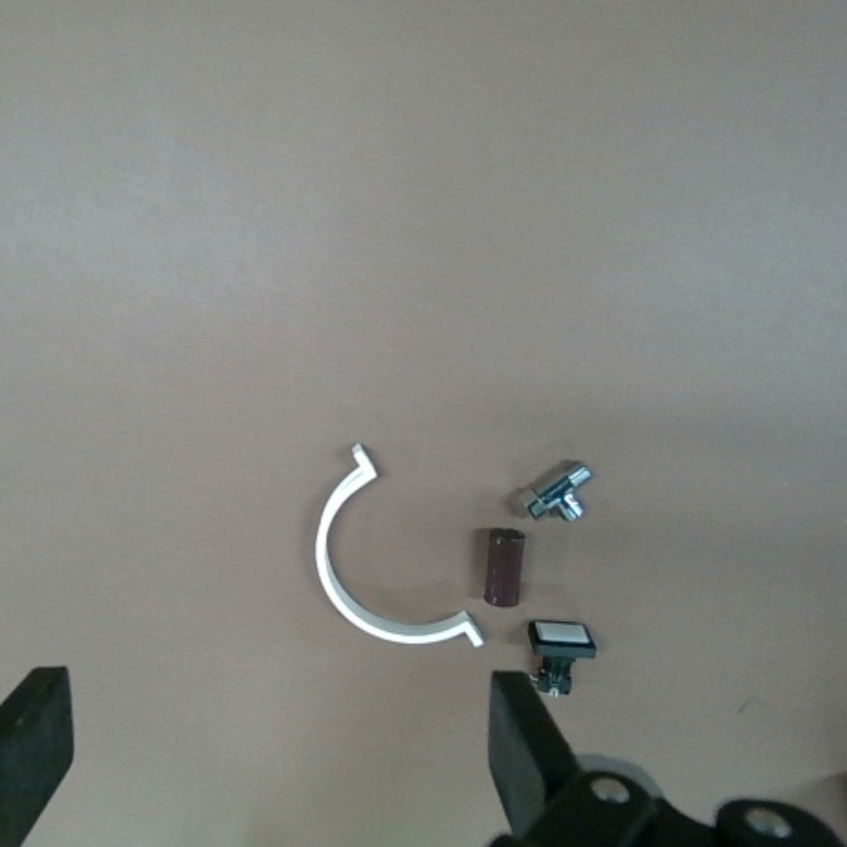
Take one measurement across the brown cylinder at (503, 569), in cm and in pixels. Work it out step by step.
Physical span ≈ 6.5 cm
Edge pixels: (501, 606), (507, 529)
Span in pixels = √((507 − 501)² + (606 − 529)²) = 77 px
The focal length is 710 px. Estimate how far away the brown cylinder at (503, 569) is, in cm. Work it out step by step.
Distance from the camera = focal length × physical span ÷ span in pixels = 710 × 6.5 ÷ 77 = 59.9 cm
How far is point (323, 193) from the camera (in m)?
0.566
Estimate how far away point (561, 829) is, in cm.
9.8
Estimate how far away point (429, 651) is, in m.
0.630
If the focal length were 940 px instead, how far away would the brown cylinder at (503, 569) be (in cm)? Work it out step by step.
Distance from the camera = focal length × physical span ÷ span in pixels = 940 × 6.5 ÷ 77 = 79.4 cm
